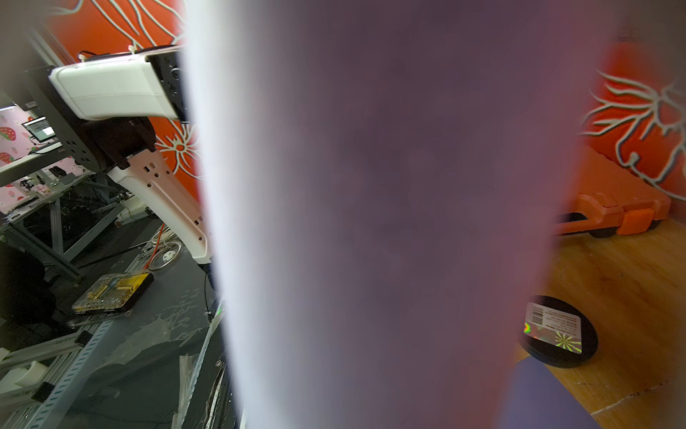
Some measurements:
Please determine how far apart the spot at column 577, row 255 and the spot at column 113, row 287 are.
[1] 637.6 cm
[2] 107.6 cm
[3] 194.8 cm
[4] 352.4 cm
[2] 107.6 cm
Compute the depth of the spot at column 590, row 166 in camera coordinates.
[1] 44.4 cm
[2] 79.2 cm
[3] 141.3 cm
[1] 44.4 cm
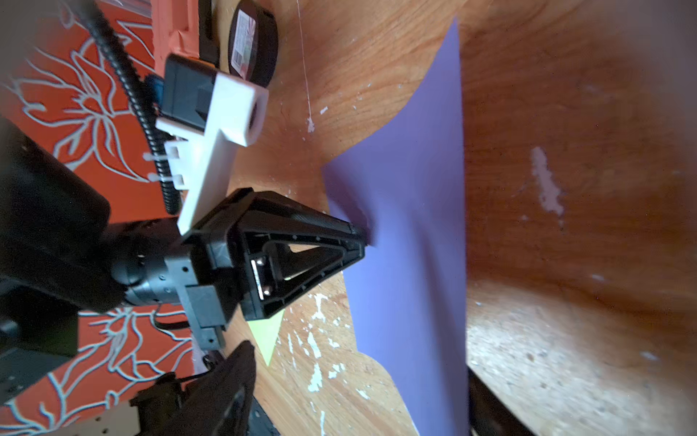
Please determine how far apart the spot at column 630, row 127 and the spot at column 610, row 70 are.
2.1 cm
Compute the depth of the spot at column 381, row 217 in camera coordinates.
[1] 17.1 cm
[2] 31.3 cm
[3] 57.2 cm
[1] 17.1 cm
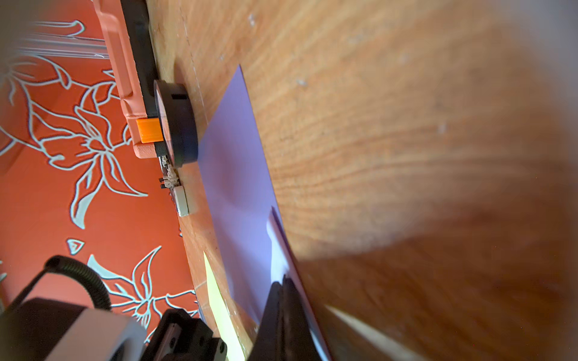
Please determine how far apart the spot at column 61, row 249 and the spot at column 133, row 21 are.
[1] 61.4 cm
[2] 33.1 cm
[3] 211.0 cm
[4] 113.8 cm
[1] 61.4 cm
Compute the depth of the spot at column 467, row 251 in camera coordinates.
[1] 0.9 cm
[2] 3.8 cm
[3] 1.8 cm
[2] 3.8 cm
